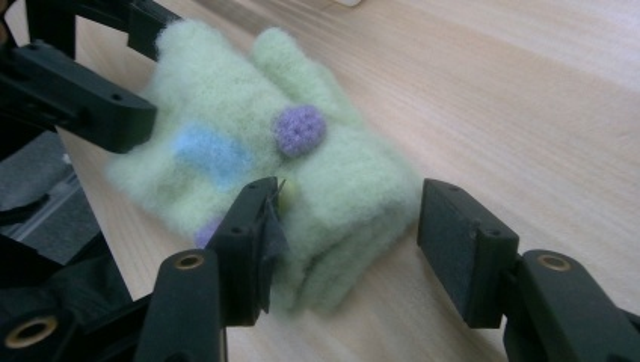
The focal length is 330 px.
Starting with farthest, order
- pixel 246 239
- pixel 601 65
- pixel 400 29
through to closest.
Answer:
pixel 400 29
pixel 601 65
pixel 246 239

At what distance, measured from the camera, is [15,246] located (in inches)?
15.03

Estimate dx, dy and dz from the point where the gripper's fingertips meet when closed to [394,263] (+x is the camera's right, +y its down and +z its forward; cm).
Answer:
(1.8, 2.2, 0.3)

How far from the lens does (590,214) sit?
10.3 centimetres

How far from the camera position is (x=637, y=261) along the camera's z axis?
95mm

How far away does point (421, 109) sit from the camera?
13.9 centimetres

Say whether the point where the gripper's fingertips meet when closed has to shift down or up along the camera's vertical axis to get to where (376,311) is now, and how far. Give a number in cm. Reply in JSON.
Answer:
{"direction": "down", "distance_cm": 3.7}

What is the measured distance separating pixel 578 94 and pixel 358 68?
9.0cm

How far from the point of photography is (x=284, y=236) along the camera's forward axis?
8.7 centimetres

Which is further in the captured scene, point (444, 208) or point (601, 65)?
point (601, 65)

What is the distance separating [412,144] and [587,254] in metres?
0.067

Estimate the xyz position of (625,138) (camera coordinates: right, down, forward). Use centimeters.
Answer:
(10.4, -1.4, 11.0)

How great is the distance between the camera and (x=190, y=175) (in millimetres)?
115

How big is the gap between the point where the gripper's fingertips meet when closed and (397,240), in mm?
24

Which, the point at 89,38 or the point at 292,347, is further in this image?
the point at 89,38

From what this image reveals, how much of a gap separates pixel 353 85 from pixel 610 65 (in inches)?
3.90

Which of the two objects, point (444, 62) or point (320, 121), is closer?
point (320, 121)

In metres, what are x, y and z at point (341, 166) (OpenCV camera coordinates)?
(0.007, -0.004, 0.104)

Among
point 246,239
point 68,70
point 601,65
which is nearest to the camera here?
point 246,239

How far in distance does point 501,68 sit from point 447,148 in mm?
44

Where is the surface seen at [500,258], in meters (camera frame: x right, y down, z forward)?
(0.038, 0.016, 0.068)

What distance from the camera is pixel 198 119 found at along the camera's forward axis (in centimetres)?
11.4

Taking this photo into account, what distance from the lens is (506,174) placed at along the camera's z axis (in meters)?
0.117

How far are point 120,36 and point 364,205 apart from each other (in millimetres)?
251

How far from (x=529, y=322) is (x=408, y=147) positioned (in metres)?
0.082

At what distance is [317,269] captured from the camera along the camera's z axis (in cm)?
10.9

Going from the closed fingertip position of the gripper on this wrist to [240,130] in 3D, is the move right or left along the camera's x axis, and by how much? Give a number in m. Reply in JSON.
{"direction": "left", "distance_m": 0.035}
